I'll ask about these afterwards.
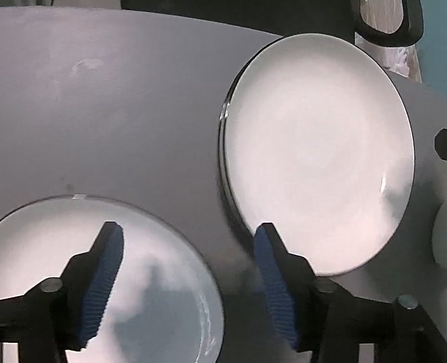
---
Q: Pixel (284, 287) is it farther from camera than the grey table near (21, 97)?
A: No.
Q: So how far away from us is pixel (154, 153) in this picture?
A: The estimated depth of pixel (154, 153) from the camera is 19.8 centimetres.
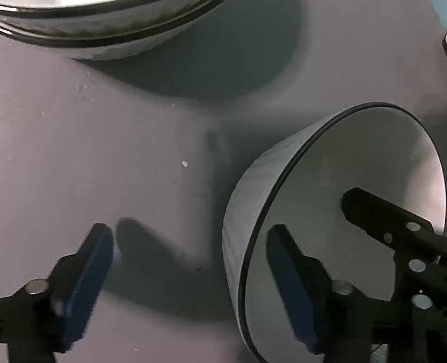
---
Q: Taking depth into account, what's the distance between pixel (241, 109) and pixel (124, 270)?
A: distance from pixel (241, 109) to pixel (124, 270) is roughly 9.0 centimetres
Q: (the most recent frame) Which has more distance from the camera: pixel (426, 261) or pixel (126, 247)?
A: Between pixel (426, 261) and pixel (126, 247), the one that lies farther from the camera is pixel (126, 247).
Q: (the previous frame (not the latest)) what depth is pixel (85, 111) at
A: Measured from the camera, pixel (85, 111) is 18.4 centimetres away.
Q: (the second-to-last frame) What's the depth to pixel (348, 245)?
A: Relative to the camera, pixel (348, 245) sits at a depth of 21.5 centimetres.
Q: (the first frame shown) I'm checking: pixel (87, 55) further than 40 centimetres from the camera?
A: No.
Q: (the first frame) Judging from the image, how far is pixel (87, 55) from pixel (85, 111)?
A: The segment joining pixel (87, 55) and pixel (85, 111) has a length of 4.2 centimetres.
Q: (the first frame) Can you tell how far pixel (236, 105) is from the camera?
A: Pixel (236, 105) is at a depth of 18.3 centimetres.
